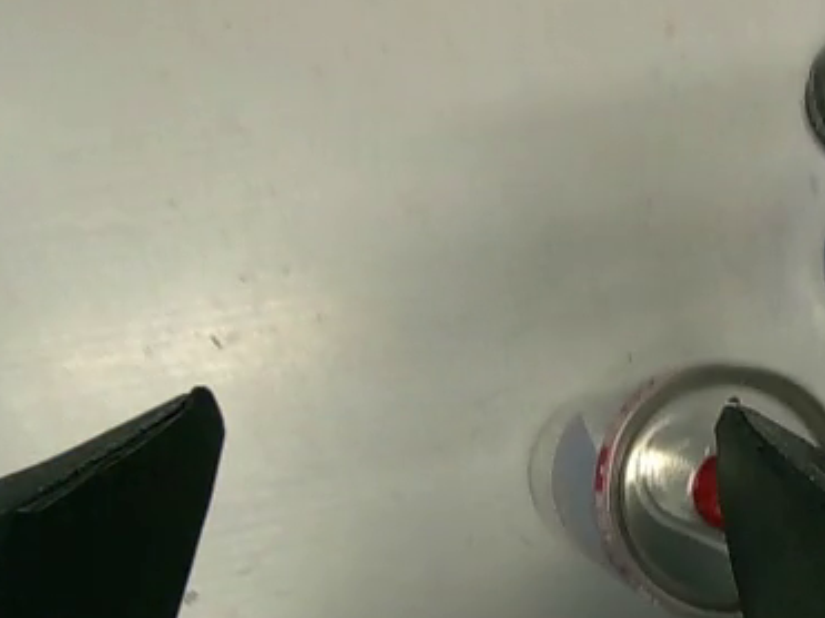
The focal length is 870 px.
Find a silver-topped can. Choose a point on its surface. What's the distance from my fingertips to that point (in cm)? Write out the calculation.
Where the fingertips would meet: pixel (464, 422), depth ≈ 14.9 cm
Silver-topped can: pixel (623, 459), depth ≈ 17.0 cm
Forward = object depth - fingertip depth = 17.0 - 14.9 = 2.1 cm
Right of the fingertips ≈ 3.0 cm
Down from the fingertips ≈ 1.0 cm
Straight-line distance = sqrt(forward^2 + right^2 + down^2) = sqrt(2.1^2 + 3.0^2 + 1.0^2) = 3.8 cm
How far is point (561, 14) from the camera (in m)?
0.323
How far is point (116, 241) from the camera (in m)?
0.297
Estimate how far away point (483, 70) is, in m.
0.317
